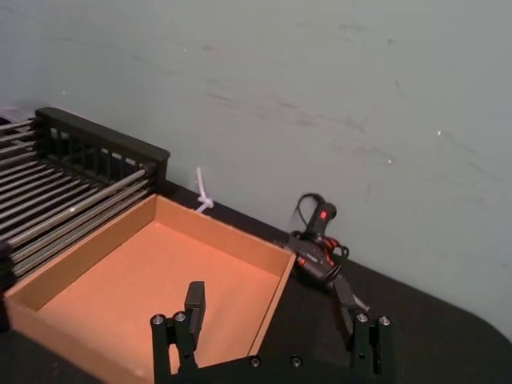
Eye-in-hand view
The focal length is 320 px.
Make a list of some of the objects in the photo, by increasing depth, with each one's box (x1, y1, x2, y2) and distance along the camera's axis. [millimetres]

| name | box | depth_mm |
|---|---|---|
| orange open box | [6, 195, 294, 383] | 297 |
| black soldering gun | [287, 194, 349, 290] | 385 |
| black metal dish rack | [0, 107, 170, 329] | 452 |
| white plastic stick | [195, 167, 214, 213] | 478 |

